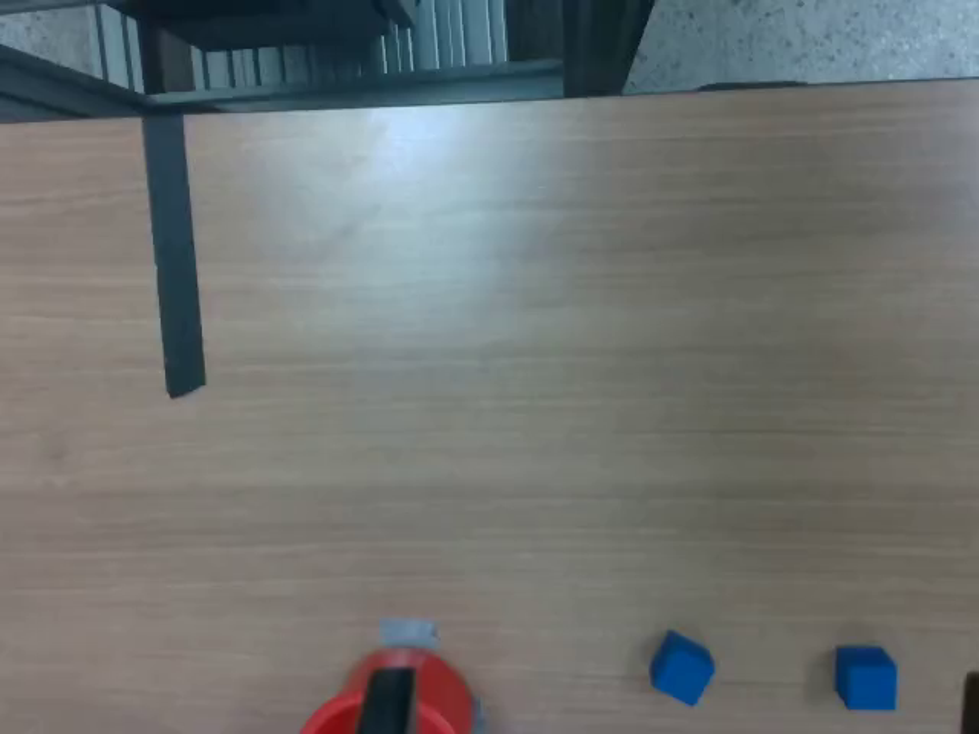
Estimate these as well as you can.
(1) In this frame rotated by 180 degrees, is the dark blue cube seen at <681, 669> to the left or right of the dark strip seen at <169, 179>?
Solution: left
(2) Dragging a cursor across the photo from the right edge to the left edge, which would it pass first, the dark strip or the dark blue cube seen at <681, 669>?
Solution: the dark blue cube
